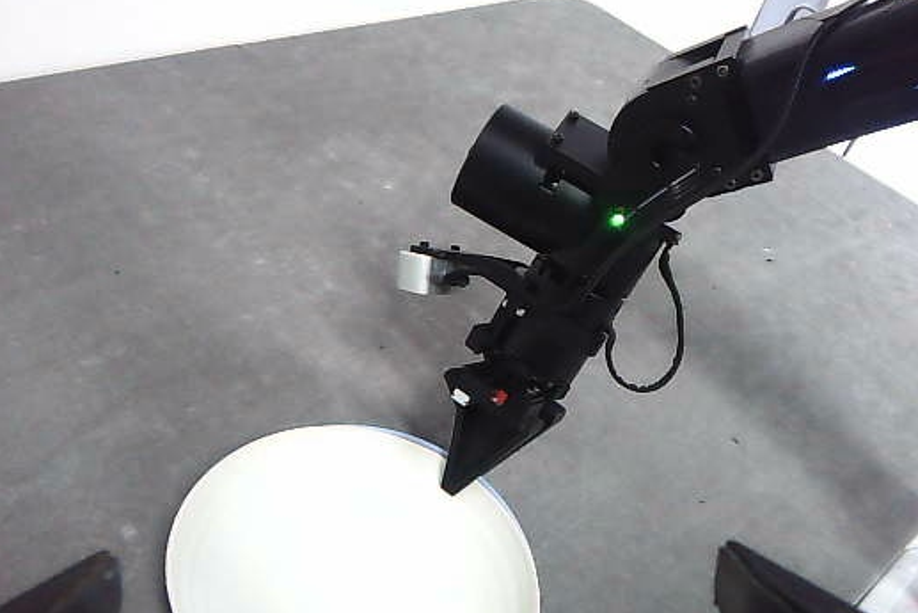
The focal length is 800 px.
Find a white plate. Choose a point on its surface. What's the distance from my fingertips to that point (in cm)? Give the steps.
Where the fingertips would meet: pixel (428, 569), depth ≈ 12.3 cm
White plate: pixel (356, 605), depth ≈ 45.5 cm
Forward = object depth − fingertip depth = 45.5 − 12.3 = 33.2 cm
Right of the fingertips ≈ -3.8 cm
Down from the fingertips ≈ 10.0 cm
Straight-line distance = √(forward² + right² + down²) = √(33.2² + (-3.8)² + 10.0²) = 34.9 cm
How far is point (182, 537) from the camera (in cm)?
44.7
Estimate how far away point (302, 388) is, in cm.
55.7
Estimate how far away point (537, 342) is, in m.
0.457
